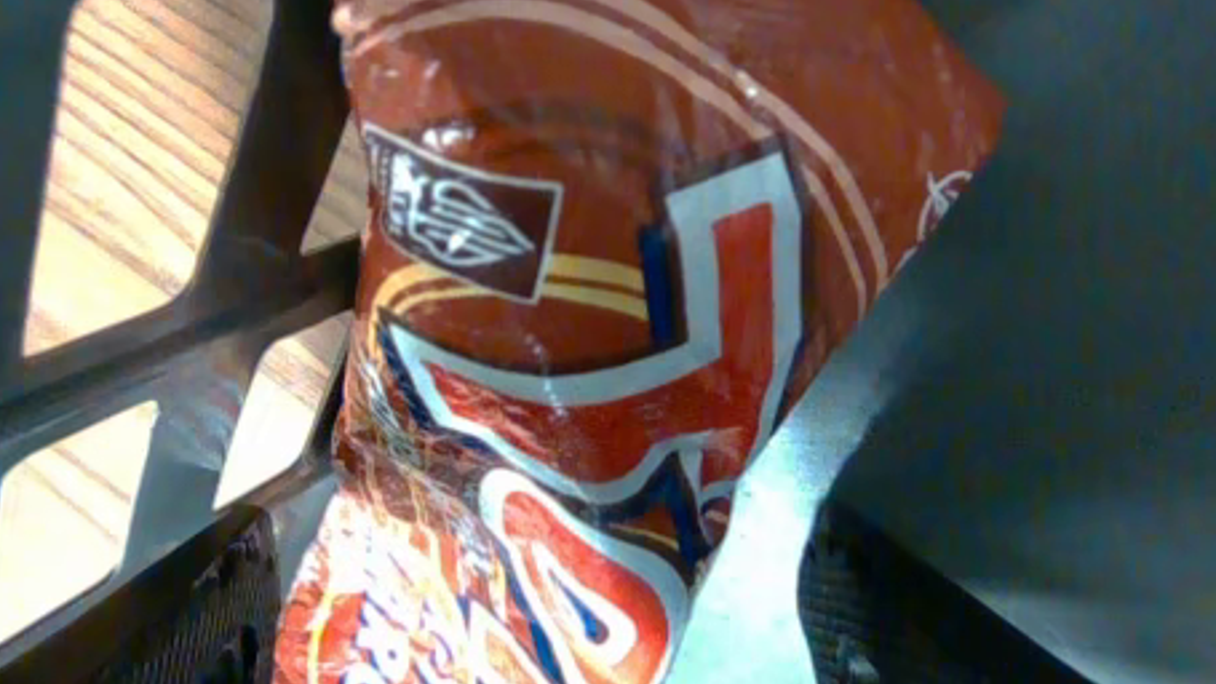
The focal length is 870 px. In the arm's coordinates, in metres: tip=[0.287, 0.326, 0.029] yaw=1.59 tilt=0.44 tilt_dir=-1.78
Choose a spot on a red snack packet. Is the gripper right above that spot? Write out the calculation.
Red snack packet: at (682, 116)
Going straight down, the gripper lands at: (534, 553)
Gap right in the image ~ 0.019 m
Gap up in the image ~ 0.055 m
Image right, in the arm's axes = (cos(yaw), sin(yaw)) = (cos(1.59), sin(1.59)) = (-0.019, 1.000)
Image up, in the arm's axes = (-sin(yaw), cos(yaw)) = (-1.000, -0.019)
Move = gap right * image right + gap up * image up = 0.019 * (-0.019, 1.000) + 0.055 * (-1.000, -0.019) = (-0.055, 0.018) m
Goal = tip + move = (0.287, 0.326) + (-0.055, 0.018) = (0.232, 0.344) m
Length of the move = sqrt((-0.055)**2 + 0.018**2) = 0.058 m
Lined up (within 0.02 m)? 0.058 >= 0.02, so no
